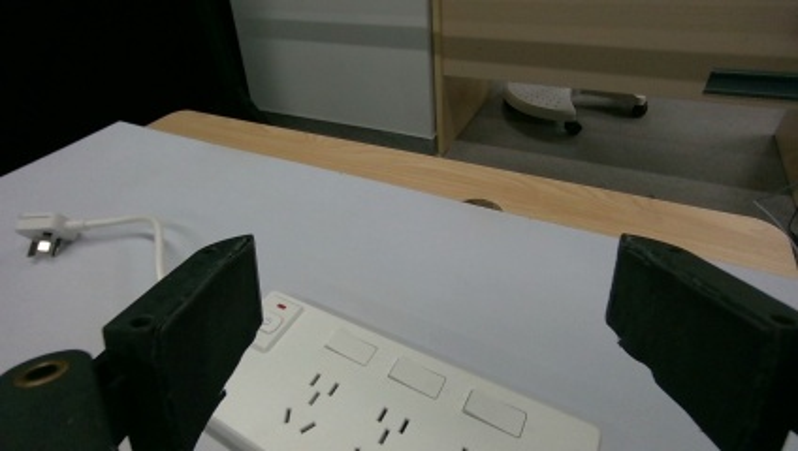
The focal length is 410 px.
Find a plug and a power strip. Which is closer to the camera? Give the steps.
Plug: pixel (51, 230), depth ≈ 36.0 cm
Power strip: pixel (334, 389), depth ≈ 22.2 cm
Compare the depths: 22.2 < 36.0
Answer: power strip
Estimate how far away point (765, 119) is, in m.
1.687
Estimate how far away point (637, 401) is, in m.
0.227
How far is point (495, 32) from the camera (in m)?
1.281
